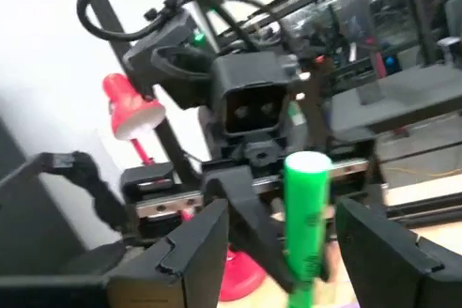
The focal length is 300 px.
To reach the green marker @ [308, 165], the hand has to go right.
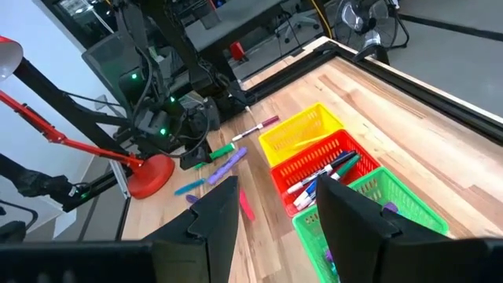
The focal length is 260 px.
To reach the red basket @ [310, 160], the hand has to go right.
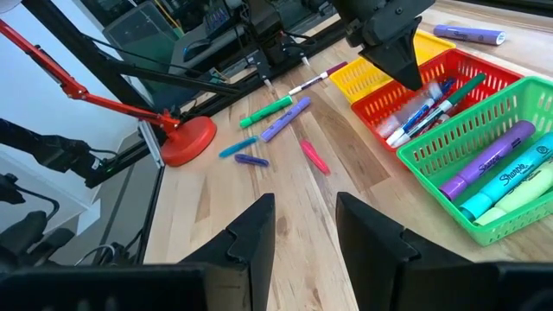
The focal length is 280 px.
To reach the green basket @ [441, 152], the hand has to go right.
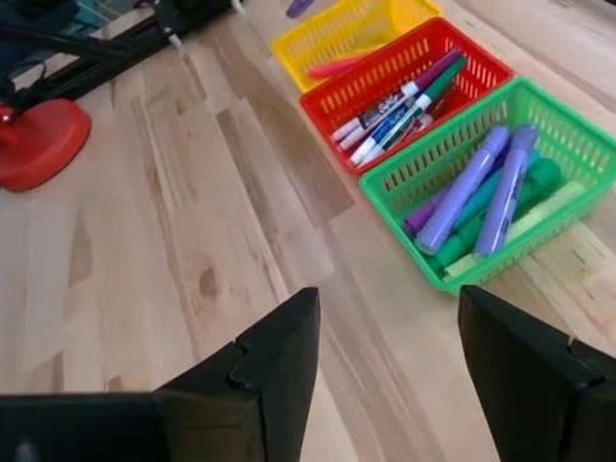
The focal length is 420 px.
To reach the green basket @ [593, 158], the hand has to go right.
